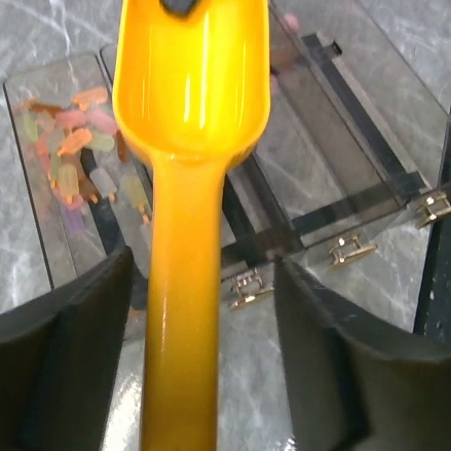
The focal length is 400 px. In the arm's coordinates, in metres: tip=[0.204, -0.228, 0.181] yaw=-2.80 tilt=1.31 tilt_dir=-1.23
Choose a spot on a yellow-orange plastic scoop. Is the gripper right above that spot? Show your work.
Yellow-orange plastic scoop: at (192, 73)
Where the gripper would land: (203, 262)
Error right in the picture ≈ -0.007 m
Error up in the picture ≈ 0.085 m
Picture right, in the arm's axes = (cos(yaw), sin(yaw)) = (cos(-2.80), sin(-2.80)) = (-0.942, -0.335)
Picture up, in the arm's axes = (-sin(yaw), cos(yaw)) = (0.335, -0.942)
Move = error right * picture right + error up * picture up = -0.007 * (-0.942, -0.335) + 0.085 * (0.335, -0.942) = (0.035, -0.078) m
Goal = tip + move = (0.204, -0.228) + (0.035, -0.078) = (0.239, -0.306) m
Distance to move = sqrt(0.035^2 + (-0.078)^2) = 0.085 m
Lined up (within 0.02 m)? 0.085 >= 0.02, so no
